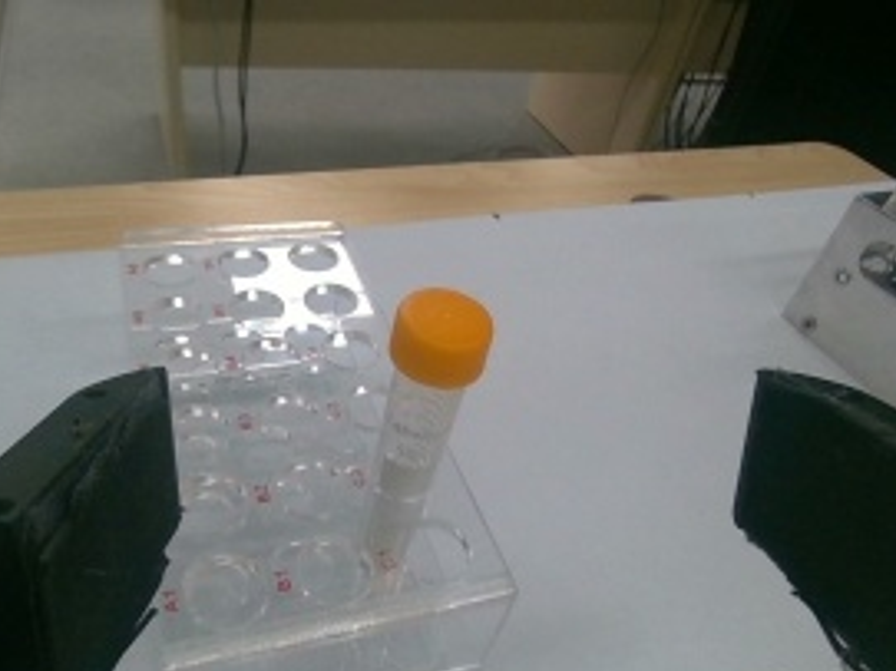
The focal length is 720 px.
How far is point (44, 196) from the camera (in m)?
0.42
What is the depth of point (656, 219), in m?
0.45
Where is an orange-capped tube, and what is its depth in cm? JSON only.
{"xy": [444, 328], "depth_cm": 14.6}
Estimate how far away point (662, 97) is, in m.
1.72
